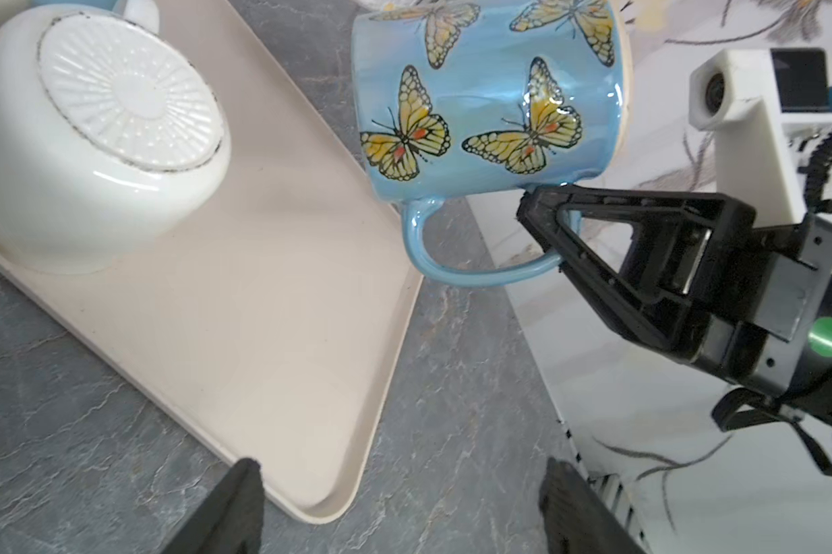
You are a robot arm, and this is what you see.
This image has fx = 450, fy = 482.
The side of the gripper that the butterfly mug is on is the right.
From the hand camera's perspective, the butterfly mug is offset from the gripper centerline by 5 cm up.
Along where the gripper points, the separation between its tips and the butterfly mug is 12 cm.
